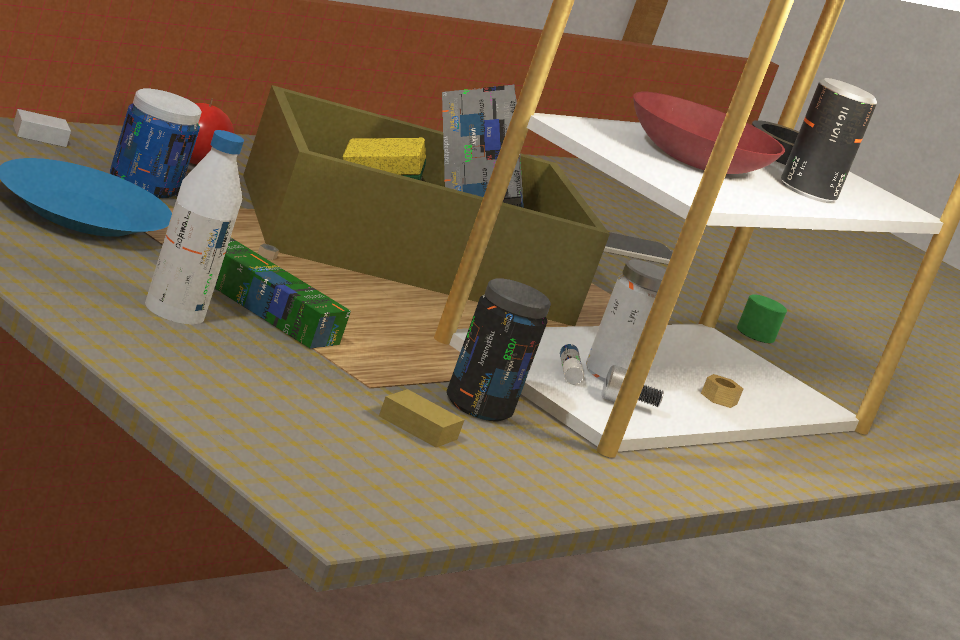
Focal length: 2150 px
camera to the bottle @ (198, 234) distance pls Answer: 2.09 meters.
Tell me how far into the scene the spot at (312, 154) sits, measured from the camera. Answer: 2.38 meters.
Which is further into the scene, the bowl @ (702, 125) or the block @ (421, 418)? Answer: The bowl.
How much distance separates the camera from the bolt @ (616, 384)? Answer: 2.26 meters.
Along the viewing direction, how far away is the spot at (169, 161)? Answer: 2.44 meters.
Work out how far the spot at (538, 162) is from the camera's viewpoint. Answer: 2.71 meters.
